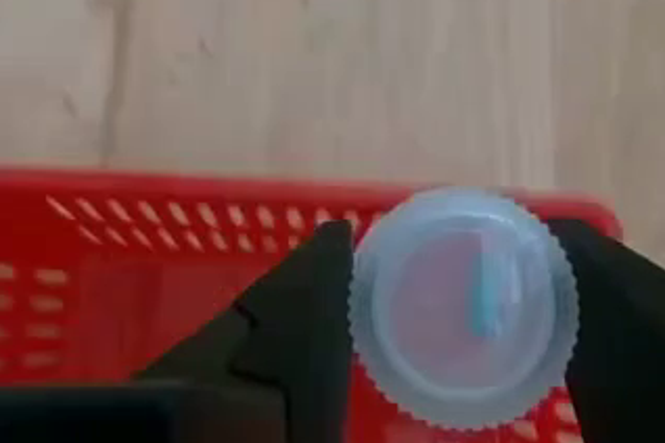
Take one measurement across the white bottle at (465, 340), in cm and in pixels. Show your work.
True span ≈ 3.2 cm
Edges: (455, 188), (472, 429)
Span in the image = √((472 - 455)² + (429 - 188)²) = 242 px
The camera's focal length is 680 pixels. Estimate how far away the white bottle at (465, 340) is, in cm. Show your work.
Distance = focal length × true span / span in the image = 680 × 3.2 / 242 = 9.0 cm
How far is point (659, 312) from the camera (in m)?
0.072
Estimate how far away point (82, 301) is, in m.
0.191
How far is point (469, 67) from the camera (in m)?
0.225
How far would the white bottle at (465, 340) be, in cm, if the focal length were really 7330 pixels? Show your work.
Distance = focal length × true span / span in the image = 7330 × 3.2 / 242 = 96.9 cm
